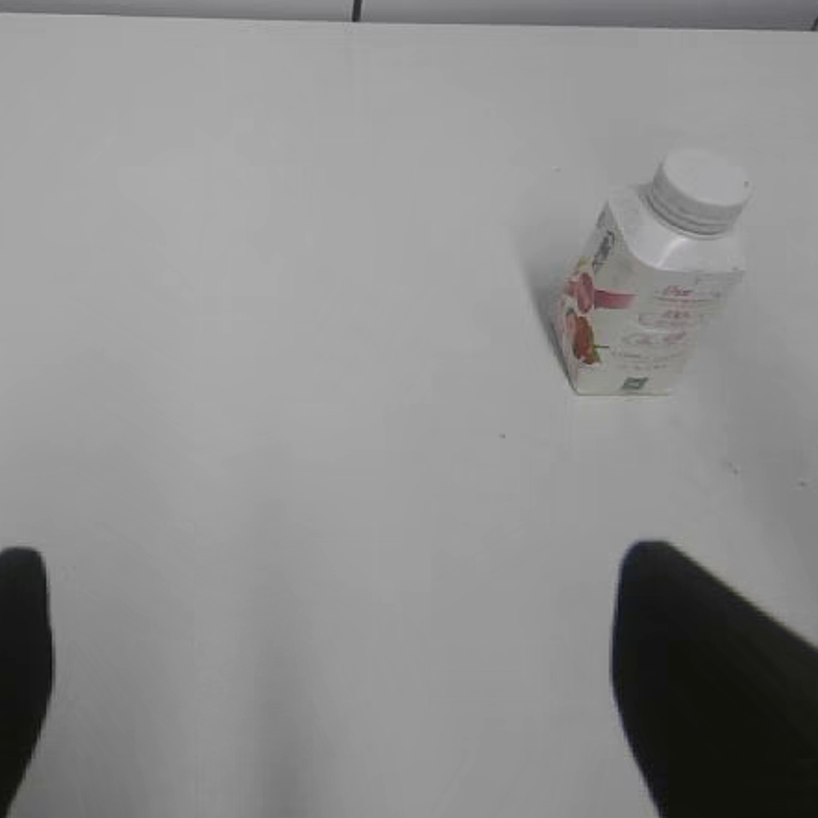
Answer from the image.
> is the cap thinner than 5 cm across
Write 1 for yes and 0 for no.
1
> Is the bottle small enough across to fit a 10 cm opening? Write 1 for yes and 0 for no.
1
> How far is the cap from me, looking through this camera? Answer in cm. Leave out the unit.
36.6
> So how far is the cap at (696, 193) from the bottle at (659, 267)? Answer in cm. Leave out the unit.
3.3
